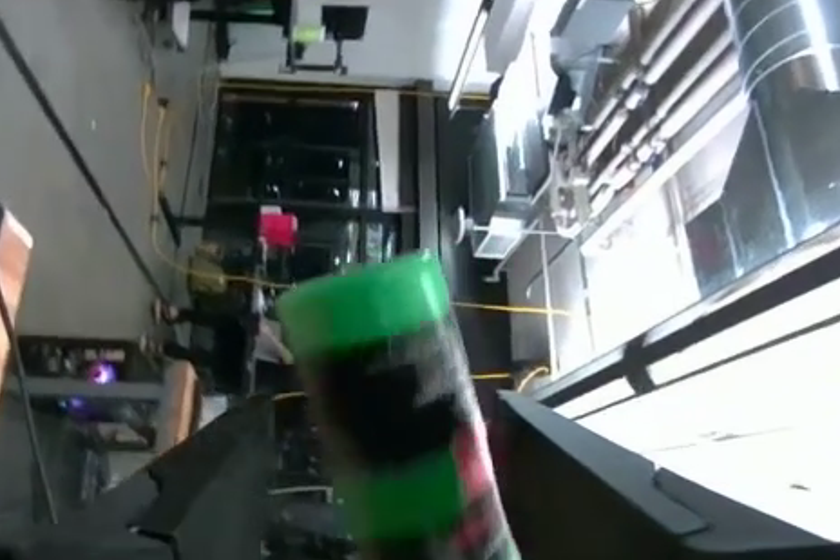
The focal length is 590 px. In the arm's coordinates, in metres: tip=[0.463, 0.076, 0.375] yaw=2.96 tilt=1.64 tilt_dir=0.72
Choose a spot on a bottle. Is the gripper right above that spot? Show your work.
Bottle: at (372, 328)
Going straight down, the gripper lands at: (391, 421)
Offset right in the picture ≈ 0.012 m (measured parallel to the ground, though from here the point appears left of the landing spot)
Offset up in the picture ≈ -0.012 m (measured parallel to the ground, though from here the point appears above the landing spot)
Picture right, in the arm's axes = (cos(yaw), sin(yaw)) = (cos(2.96), sin(2.96)) = (-0.984, 0.181)
Picture up, in the arm's axes = (-sin(yaw), cos(yaw)) = (-0.181, -0.984)
Move = offset right × picture right + offset up × picture up = 0.012 × (-0.984, 0.181) + (-0.012) × (-0.181, -0.984) = (-0.010, 0.014) m
Target = tip + move = (0.463, 0.076) + (-0.010, 0.014) = (0.453, 0.090) m
Distance to move = √((-0.010)² + 0.014²) = 0.017 m
Lined up (within 0.02 m)? 0.017 < 0.02, so yes
